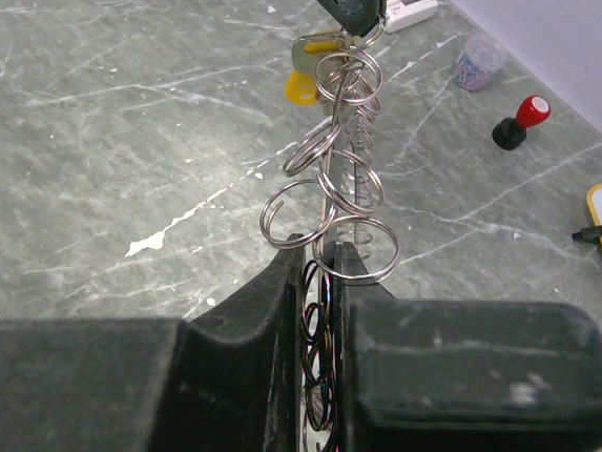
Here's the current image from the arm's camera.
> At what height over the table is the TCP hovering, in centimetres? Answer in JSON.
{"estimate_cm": 26.7}
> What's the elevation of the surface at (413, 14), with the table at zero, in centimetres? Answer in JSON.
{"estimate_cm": 2.3}
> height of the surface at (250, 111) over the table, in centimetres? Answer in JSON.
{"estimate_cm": 0.0}
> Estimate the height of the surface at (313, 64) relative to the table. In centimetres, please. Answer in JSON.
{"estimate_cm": 28.2}
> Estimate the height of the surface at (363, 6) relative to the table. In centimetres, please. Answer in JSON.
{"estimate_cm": 30.9}
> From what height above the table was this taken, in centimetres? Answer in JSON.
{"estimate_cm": 40.5}
